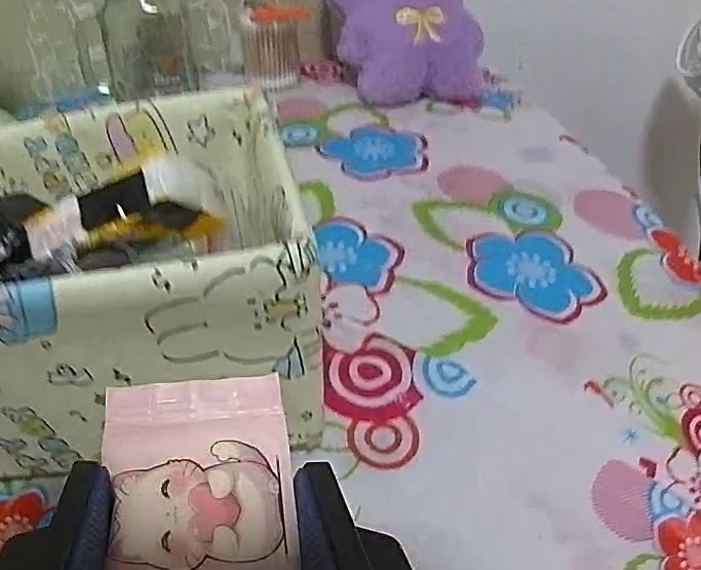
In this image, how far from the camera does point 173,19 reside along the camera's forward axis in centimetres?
46.9

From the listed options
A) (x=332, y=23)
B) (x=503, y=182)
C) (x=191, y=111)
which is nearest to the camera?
(x=191, y=111)

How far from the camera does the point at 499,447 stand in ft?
0.815

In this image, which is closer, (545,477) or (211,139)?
(545,477)

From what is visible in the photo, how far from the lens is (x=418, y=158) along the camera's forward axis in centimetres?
45.4

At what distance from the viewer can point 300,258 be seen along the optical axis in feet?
0.622

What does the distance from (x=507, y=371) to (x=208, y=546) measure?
0.202m

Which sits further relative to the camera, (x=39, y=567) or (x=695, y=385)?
(x=695, y=385)

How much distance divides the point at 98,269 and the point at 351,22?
1.295ft

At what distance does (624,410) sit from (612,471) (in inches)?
1.44

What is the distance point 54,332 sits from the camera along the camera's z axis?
0.593 ft

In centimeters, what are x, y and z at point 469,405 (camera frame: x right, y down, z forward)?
(5.2, 5.0, 26.7)

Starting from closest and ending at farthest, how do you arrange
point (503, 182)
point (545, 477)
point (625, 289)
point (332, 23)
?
point (545, 477) → point (625, 289) → point (503, 182) → point (332, 23)

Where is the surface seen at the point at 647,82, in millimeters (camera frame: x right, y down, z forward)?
(407, -265, 749)

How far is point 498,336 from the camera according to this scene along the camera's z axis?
0.302 metres

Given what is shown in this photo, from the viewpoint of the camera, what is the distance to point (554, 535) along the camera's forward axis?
215 mm

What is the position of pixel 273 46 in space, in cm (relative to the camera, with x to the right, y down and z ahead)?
(-6.3, -22.0, 55.3)

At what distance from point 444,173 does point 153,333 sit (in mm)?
293

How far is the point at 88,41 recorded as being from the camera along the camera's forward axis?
582 mm

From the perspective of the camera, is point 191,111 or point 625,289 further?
point 625,289

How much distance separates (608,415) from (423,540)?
10.6 centimetres

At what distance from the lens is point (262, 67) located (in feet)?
1.873

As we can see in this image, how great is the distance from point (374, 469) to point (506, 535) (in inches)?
2.30
